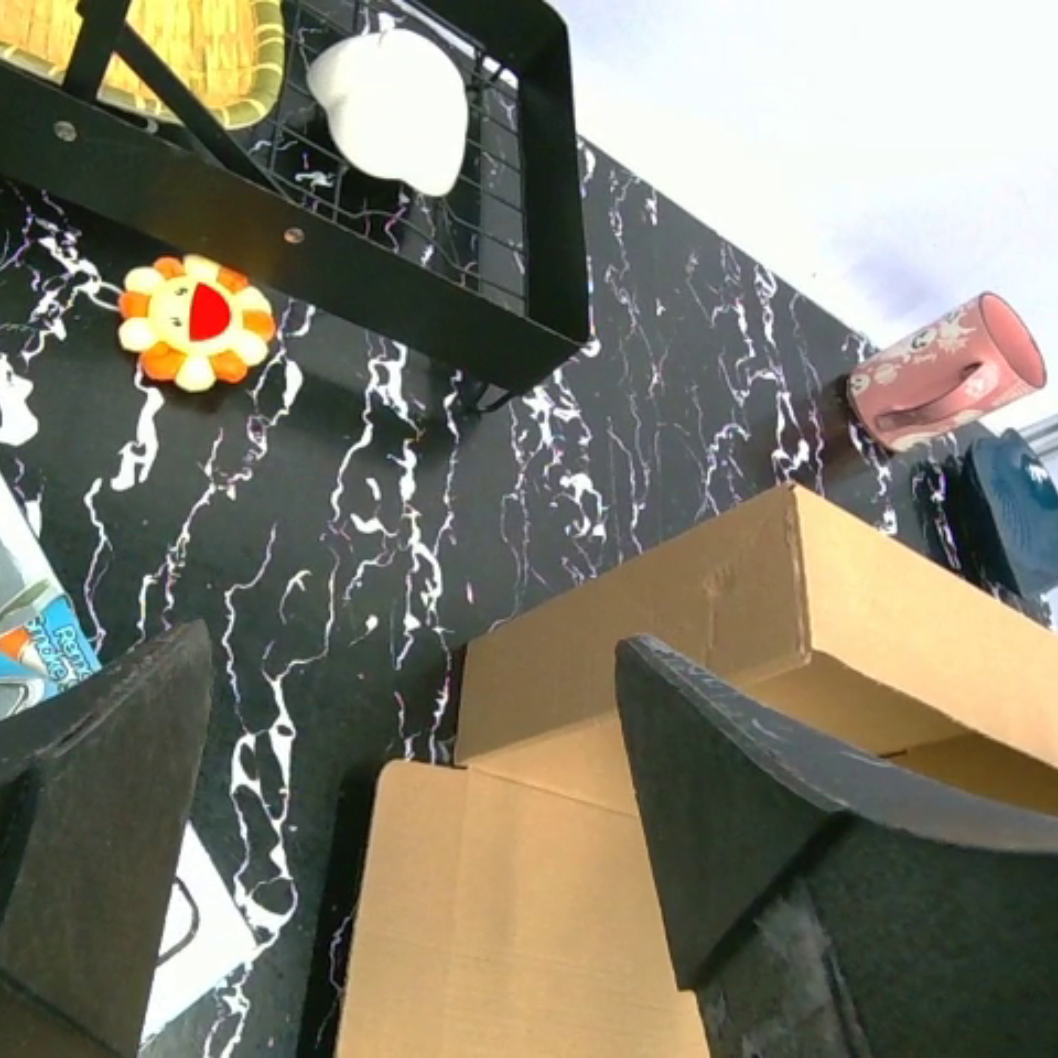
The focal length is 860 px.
Does the flower toy located at column 199, row 325 fit in 0.1 m of space side to side?
Answer:
yes
distance camera the flower toy located at column 199, row 325
(Unit: meters) Just the number.
Answer:
0.371
Along the viewing direction, how far away is the box located at column 508, row 931? (Unit: meters) Just the number.
Answer:
0.364
